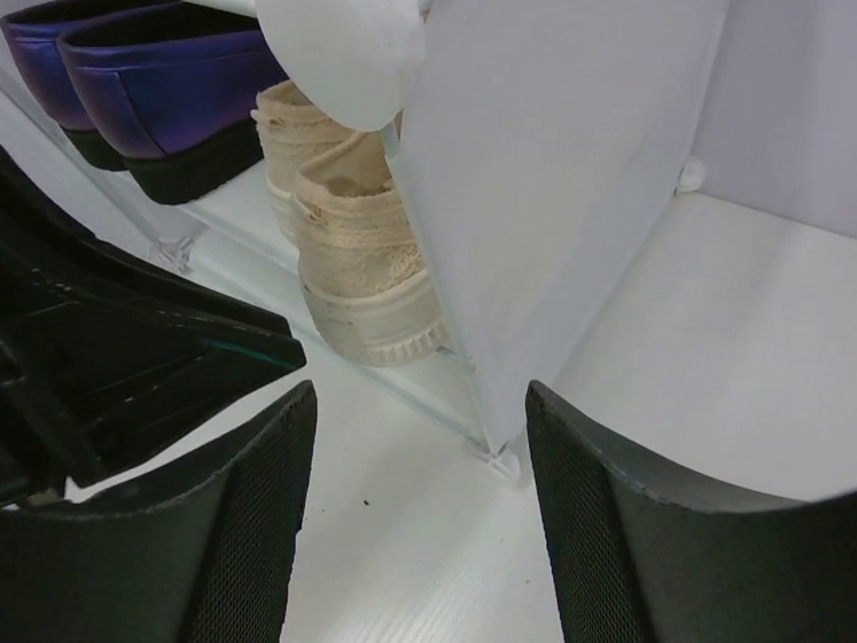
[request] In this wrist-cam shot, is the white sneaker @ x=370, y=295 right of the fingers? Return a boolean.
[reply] false
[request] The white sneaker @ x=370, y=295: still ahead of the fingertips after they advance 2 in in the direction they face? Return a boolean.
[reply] true
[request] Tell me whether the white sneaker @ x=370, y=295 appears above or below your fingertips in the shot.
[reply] above
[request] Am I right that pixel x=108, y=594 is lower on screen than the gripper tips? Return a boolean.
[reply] true
